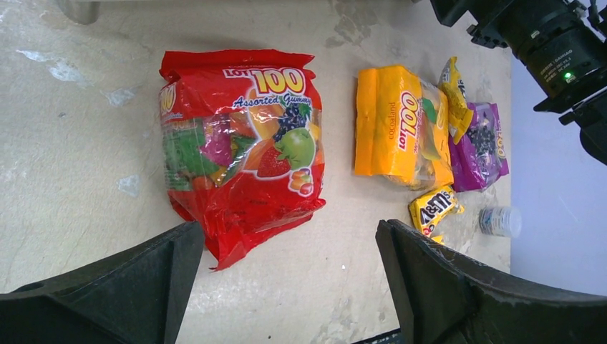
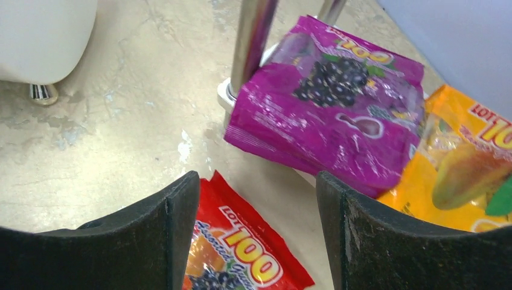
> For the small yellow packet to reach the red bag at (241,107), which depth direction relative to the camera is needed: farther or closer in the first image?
Closer
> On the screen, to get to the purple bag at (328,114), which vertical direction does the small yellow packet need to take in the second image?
Up
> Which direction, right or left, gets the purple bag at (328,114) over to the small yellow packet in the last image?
Right
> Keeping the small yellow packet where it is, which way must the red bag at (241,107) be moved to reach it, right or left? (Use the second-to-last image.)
Right
